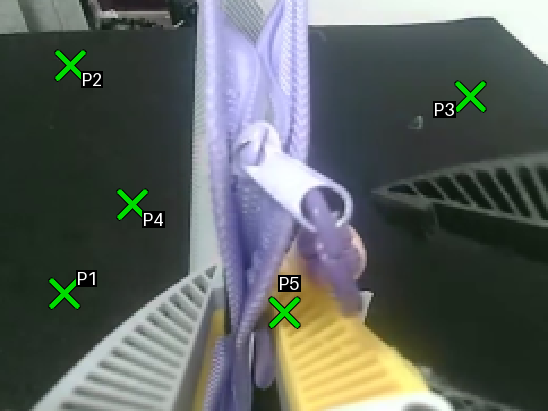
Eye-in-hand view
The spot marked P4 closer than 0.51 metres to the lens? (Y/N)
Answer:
Y
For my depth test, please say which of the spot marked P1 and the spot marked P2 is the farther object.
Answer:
the spot marked P2
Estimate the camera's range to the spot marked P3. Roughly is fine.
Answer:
0.50 metres
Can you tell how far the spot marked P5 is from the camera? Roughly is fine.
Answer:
0.11 metres
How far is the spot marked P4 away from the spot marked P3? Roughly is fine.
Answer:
0.37 metres
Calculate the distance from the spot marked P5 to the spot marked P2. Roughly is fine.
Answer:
0.36 metres
